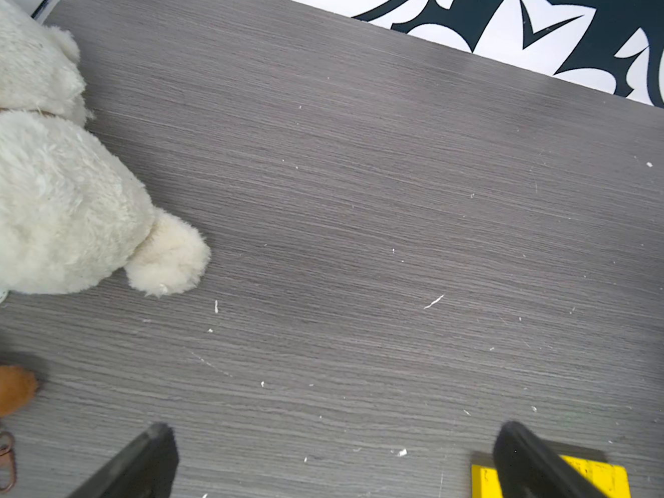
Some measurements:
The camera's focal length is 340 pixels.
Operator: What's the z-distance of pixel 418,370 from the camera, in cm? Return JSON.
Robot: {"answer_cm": 27.7}
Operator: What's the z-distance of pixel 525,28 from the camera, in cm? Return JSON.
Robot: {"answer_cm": 45.8}
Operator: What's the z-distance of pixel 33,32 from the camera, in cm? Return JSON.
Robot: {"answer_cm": 25.0}
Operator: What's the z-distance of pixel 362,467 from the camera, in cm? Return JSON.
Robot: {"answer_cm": 24.2}
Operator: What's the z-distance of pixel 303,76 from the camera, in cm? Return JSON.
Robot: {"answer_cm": 39.5}
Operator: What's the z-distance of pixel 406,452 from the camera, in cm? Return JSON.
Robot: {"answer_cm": 25.1}
